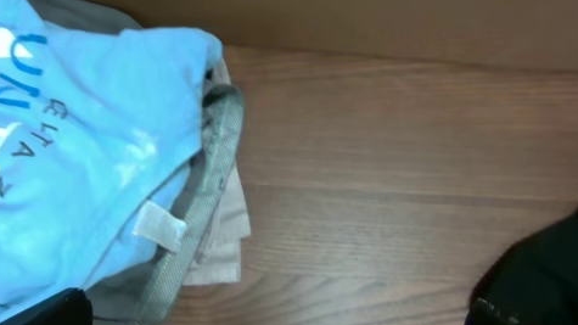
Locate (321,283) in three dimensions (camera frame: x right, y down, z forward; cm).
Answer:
(3.2, 11.8, 38.3)

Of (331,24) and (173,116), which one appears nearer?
(173,116)

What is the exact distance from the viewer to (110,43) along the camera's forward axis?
288mm

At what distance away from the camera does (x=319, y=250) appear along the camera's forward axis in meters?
0.39

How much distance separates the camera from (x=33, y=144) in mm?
262

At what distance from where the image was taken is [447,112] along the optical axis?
1.489 feet

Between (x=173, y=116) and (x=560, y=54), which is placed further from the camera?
(x=560, y=54)

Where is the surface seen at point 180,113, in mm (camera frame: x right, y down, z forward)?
(-79, -35, 288)

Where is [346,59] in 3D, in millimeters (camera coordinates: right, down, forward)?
(67, -121, 466)

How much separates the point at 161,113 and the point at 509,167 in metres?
0.37

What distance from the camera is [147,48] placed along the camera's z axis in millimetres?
291

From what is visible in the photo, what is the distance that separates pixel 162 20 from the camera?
0.41 metres

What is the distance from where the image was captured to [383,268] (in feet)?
1.29

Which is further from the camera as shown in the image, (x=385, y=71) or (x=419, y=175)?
(x=385, y=71)

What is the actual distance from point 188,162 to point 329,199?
0.16 meters

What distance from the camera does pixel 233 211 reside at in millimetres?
381

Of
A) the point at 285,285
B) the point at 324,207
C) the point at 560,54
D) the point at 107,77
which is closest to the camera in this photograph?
the point at 107,77

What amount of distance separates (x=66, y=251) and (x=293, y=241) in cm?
20.7

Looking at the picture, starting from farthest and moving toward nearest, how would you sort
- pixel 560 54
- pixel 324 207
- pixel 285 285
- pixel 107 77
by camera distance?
1. pixel 560 54
2. pixel 324 207
3. pixel 285 285
4. pixel 107 77

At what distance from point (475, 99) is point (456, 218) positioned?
0.15 metres

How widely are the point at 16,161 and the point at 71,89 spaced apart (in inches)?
2.51

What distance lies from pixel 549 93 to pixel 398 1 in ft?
0.78

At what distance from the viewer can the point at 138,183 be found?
10.89 inches
